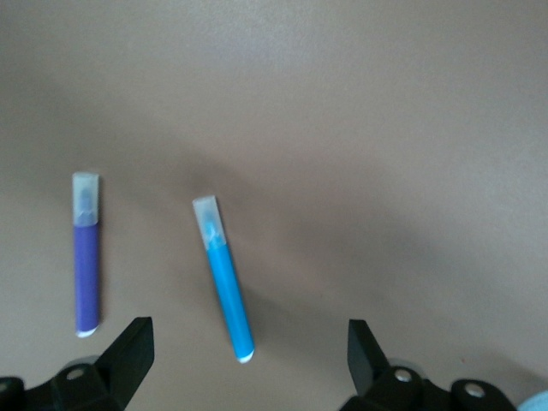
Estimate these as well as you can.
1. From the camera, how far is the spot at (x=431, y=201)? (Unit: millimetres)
220 mm
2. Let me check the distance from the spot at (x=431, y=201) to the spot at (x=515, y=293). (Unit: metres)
0.10 m
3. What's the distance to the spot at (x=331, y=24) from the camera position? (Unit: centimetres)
19 cm
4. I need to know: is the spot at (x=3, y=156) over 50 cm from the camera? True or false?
false
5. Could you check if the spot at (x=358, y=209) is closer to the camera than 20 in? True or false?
true
